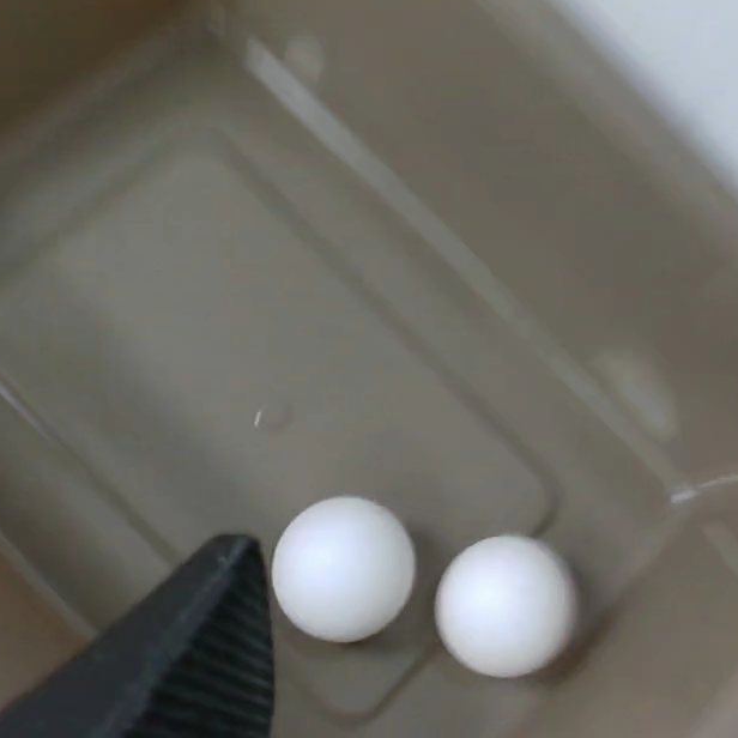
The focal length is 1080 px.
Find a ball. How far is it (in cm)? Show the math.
Location: (343, 560)
Edge pixels: (312, 505), (375, 633)
Span in the image = sqrt((375 - 312)^2 + (633 - 505)^2) = 143 px
Real span: about 3.9 cm
Depth = focal length * real span / span in the image = 1080 * 3.9 / 143 = 29.5 cm
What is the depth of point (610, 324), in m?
0.37
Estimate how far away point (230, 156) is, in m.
0.38
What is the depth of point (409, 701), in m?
0.34
